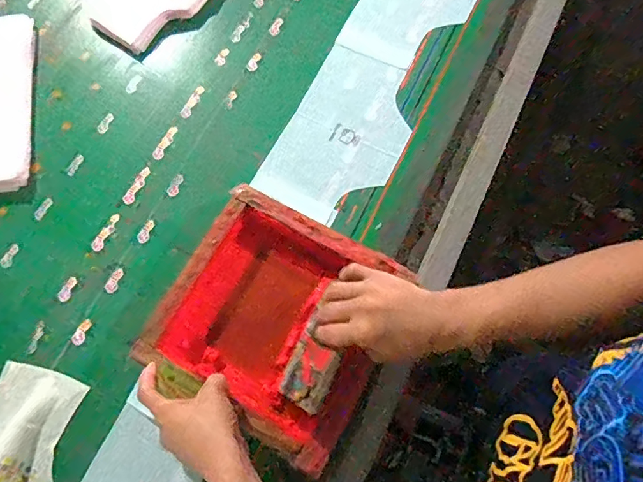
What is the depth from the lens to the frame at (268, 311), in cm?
56.9
